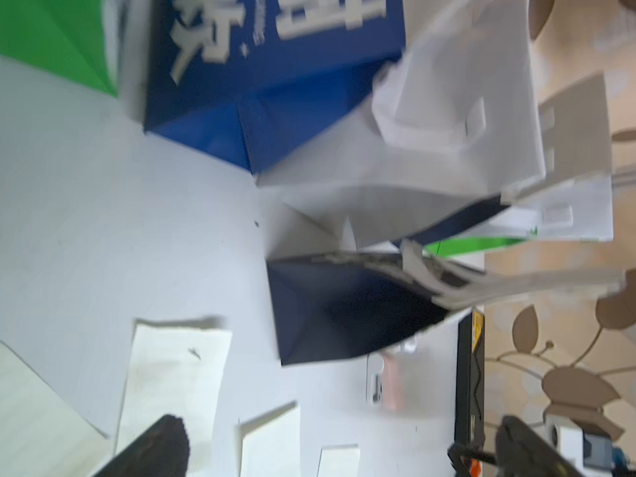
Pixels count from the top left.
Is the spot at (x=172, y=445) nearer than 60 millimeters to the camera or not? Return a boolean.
False
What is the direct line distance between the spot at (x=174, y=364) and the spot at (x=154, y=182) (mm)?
roughly 132 millimeters
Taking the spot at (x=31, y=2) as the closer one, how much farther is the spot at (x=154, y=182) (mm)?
Approximately 80 millimeters.
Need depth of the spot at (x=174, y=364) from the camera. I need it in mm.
That's 255 millimeters.
